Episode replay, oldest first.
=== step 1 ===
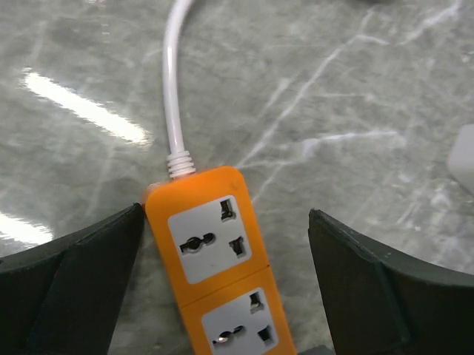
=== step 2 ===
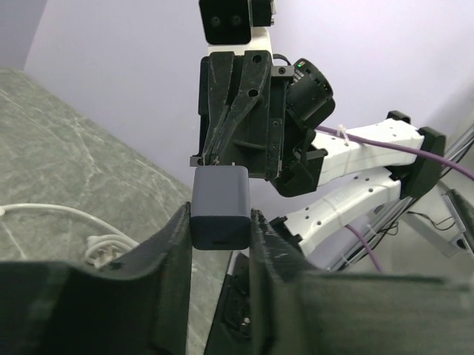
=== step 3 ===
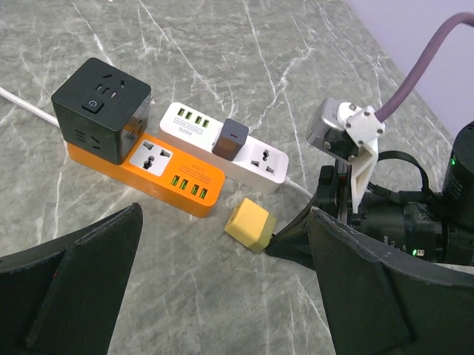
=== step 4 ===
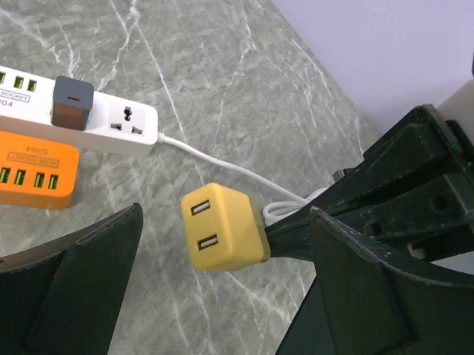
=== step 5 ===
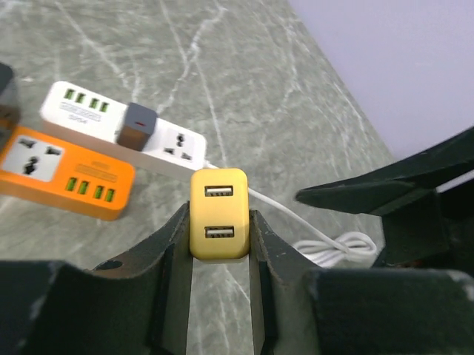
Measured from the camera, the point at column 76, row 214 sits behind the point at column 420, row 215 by 2.5 in.
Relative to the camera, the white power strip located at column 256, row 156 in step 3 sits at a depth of 13.6 in.
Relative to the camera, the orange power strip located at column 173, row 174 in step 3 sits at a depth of 11.6 in.
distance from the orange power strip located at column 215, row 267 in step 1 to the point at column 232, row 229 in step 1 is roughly 0.8 in
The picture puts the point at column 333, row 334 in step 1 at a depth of 4.4 in.
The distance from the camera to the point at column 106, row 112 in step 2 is 30.1 in.
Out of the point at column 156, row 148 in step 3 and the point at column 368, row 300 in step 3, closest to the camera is the point at column 368, row 300 in step 3.
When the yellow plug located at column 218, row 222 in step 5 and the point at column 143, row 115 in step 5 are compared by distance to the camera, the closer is the yellow plug located at column 218, row 222 in step 5.
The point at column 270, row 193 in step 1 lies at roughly 7.2 in from the camera.
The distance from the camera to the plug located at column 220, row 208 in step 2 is 5.1 in.
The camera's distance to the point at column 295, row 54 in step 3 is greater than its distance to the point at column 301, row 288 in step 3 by 8.7 in.
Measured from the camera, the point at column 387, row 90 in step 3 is 23.9 in away.
